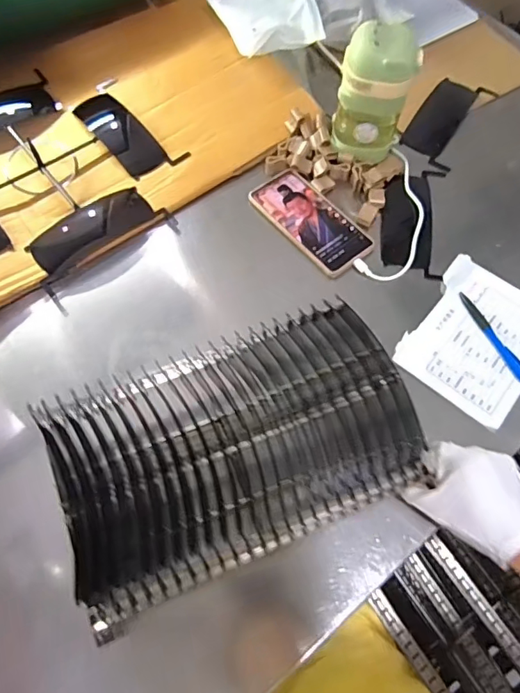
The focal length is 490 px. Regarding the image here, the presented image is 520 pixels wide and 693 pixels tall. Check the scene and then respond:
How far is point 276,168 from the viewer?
653 mm

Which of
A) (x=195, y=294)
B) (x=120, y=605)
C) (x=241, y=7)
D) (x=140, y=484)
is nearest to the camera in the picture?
(x=120, y=605)

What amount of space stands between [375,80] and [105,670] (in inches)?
25.29

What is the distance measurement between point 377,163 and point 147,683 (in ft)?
2.066

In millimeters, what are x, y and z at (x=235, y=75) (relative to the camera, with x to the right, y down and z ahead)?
(-35, -386, 700)

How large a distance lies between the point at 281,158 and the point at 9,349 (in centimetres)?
41.4

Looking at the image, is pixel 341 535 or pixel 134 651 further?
pixel 341 535

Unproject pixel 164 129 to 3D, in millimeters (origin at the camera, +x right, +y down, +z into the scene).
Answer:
(-129, -294, 665)

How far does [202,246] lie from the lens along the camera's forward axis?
615 mm

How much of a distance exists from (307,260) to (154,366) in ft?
0.728

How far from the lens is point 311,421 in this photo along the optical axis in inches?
20.09

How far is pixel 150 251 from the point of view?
0.618m

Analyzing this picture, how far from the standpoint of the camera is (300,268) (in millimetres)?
592

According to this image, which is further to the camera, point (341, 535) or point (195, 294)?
point (195, 294)

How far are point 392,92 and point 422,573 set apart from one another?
1.838ft

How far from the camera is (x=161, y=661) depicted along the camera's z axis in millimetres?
417

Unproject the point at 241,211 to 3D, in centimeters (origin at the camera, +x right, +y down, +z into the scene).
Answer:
(-2.4, -17.5, 63.3)

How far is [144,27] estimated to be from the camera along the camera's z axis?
755 millimetres

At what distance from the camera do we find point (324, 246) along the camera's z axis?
1.960ft

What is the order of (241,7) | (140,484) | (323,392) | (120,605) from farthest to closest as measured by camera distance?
(241,7) → (323,392) → (140,484) → (120,605)

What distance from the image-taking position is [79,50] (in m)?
0.732

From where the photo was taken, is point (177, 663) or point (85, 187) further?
point (85, 187)

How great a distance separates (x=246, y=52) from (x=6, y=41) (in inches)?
13.04
